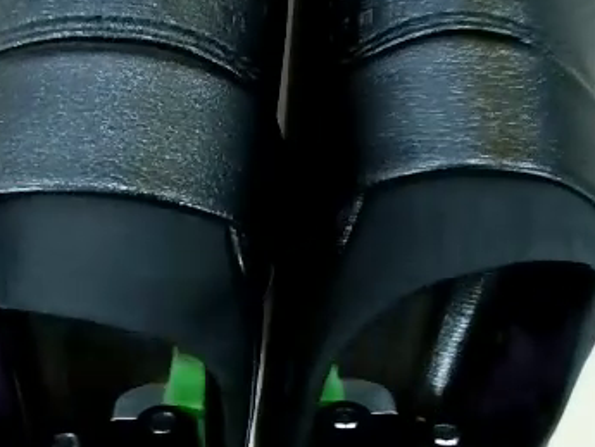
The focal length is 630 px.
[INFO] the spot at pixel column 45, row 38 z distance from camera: 9.2 centimeters
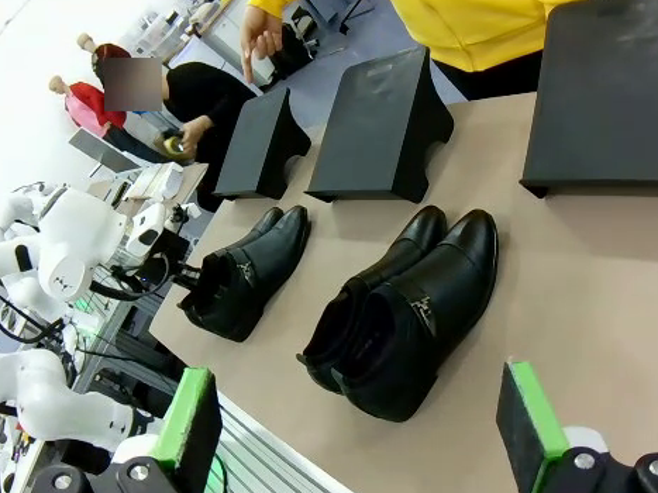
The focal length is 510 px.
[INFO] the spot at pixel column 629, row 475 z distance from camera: 8.9 centimeters
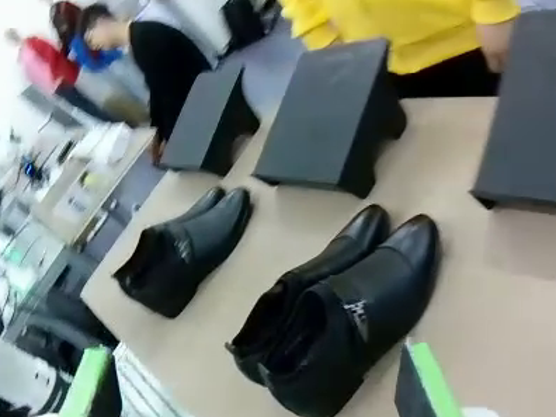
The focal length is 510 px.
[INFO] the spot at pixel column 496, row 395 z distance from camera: 43.2 centimeters
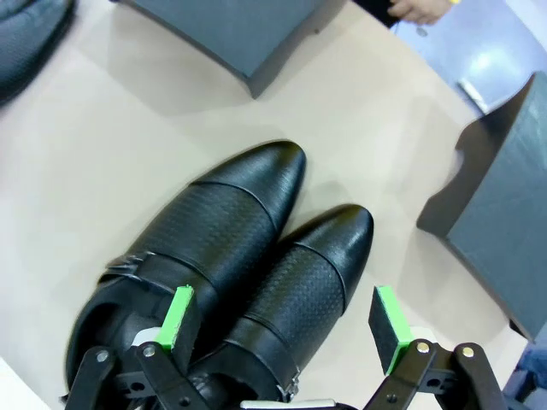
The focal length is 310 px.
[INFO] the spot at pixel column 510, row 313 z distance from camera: 25.2 centimeters
